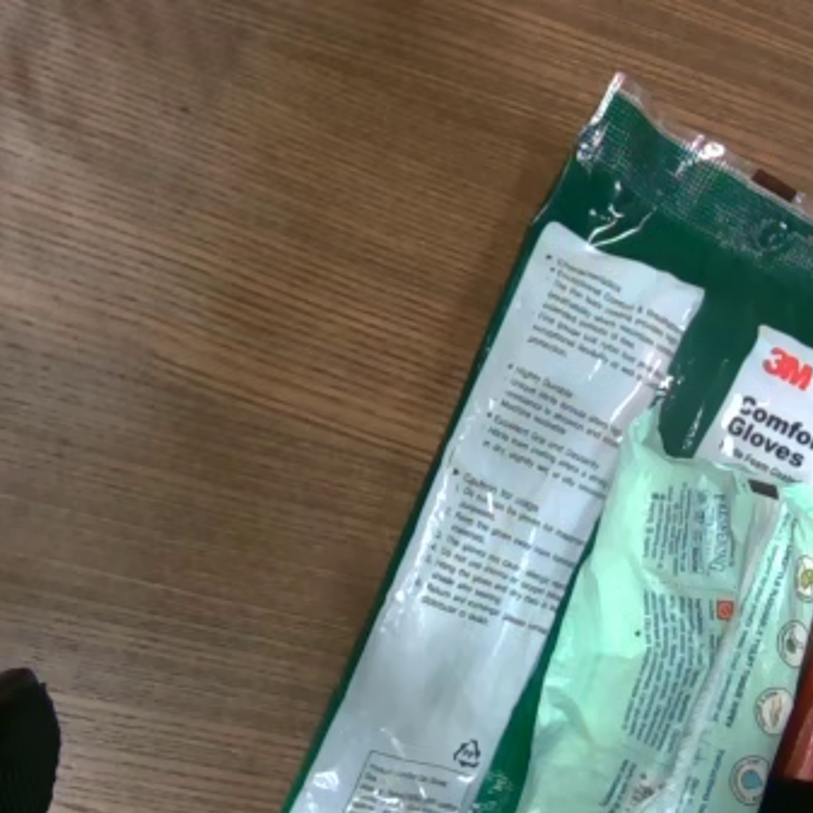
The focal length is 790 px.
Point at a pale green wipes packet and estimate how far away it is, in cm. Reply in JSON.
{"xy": [674, 664], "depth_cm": 20.0}
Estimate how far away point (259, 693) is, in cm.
22.6
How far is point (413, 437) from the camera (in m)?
0.232
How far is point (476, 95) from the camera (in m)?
0.235
